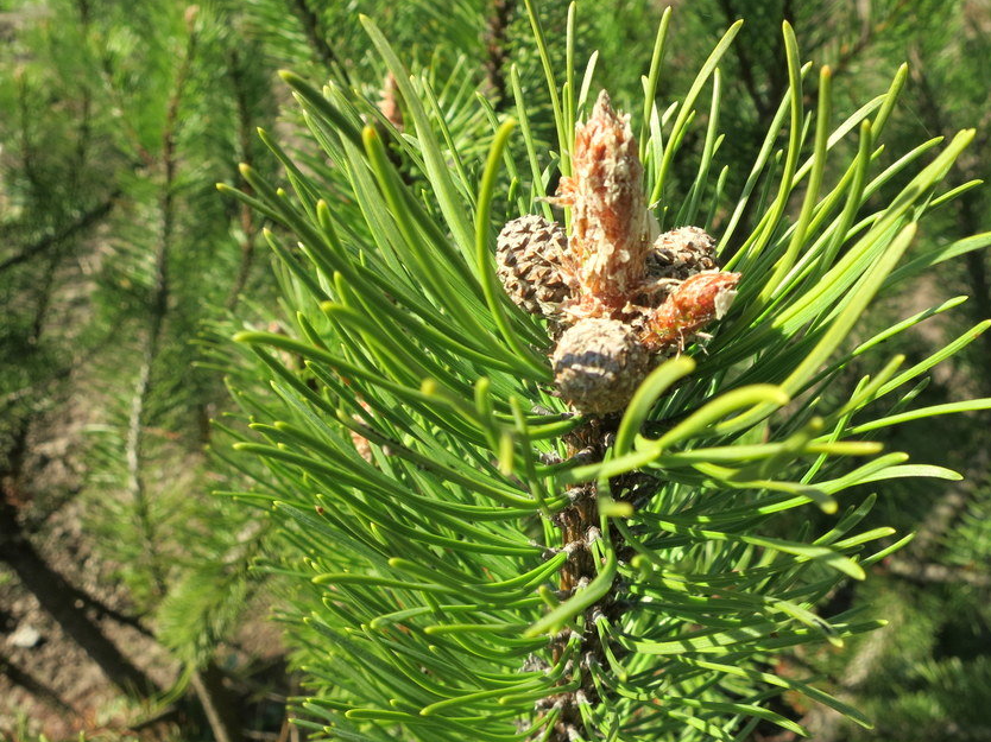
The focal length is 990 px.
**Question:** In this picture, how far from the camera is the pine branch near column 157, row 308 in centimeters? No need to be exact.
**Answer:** 49

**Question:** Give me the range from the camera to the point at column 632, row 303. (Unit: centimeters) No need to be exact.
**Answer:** 18

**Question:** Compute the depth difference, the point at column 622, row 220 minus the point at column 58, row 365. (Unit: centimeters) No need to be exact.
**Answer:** -36

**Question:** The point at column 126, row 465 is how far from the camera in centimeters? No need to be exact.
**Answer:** 46

